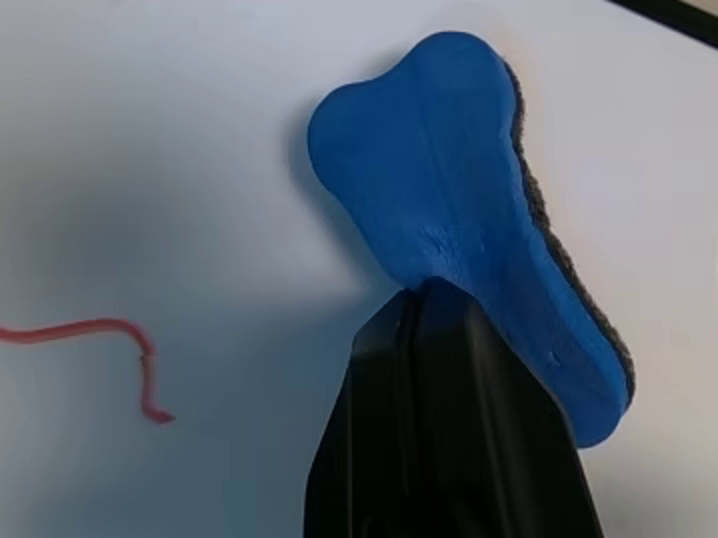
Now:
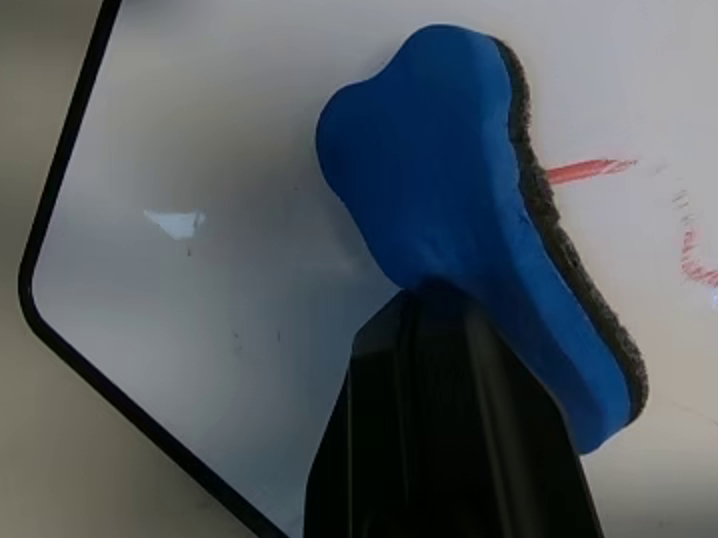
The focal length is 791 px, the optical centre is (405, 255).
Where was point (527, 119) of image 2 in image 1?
moved
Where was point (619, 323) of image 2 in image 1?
moved
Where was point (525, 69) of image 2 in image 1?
moved
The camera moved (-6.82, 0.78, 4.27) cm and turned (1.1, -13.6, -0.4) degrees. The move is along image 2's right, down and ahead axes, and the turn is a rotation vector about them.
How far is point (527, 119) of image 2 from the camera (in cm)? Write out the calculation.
In image 1: it moved, so can't triangulate
Depth by eye ≈ 13.8 cm
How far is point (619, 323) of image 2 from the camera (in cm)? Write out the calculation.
In image 1: it moved, so can't triangulate
Depth by eye ≈ 13.5 cm
